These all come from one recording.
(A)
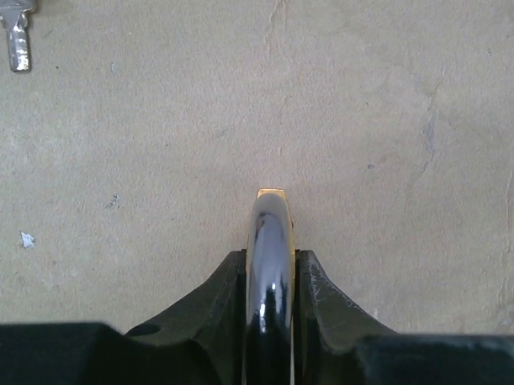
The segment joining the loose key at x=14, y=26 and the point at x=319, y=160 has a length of 6 inches.
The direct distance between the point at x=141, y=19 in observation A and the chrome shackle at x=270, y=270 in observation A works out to 5 inches.
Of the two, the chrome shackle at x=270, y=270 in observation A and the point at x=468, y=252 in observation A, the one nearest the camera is the chrome shackle at x=270, y=270 in observation A.
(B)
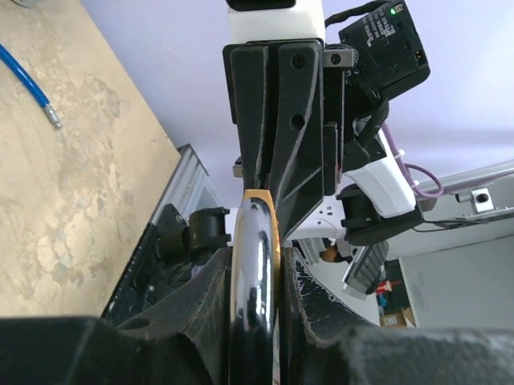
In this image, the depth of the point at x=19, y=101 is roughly 18 inches.
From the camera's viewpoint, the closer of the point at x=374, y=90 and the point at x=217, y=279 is the point at x=217, y=279.
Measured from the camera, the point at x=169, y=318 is 3 inches away.
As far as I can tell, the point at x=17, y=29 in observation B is 19 inches from the camera.
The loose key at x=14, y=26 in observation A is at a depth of 6 inches.
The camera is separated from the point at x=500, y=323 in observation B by 100 inches.
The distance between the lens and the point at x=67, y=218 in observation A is 6 inches.
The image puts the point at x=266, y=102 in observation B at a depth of 8 inches.
